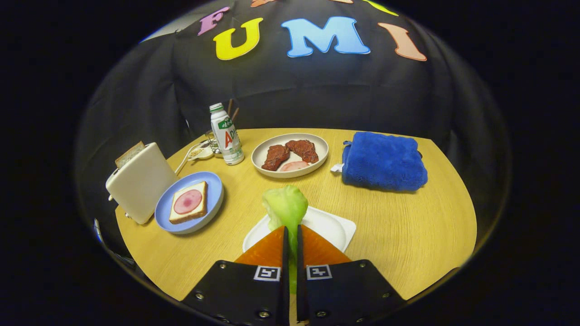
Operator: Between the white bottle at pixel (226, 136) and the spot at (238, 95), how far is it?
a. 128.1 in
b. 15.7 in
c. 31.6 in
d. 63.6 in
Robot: b.
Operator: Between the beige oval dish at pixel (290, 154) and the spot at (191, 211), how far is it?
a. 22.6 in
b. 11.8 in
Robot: b.
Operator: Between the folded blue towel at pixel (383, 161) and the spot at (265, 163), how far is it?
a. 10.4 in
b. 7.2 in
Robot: a.
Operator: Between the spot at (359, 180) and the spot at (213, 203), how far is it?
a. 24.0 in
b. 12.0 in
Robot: b.
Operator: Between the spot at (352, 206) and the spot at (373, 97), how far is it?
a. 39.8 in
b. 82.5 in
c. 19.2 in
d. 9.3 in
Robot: c.
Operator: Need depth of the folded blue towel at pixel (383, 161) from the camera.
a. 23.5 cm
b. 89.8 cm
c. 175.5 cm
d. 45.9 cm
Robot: a.
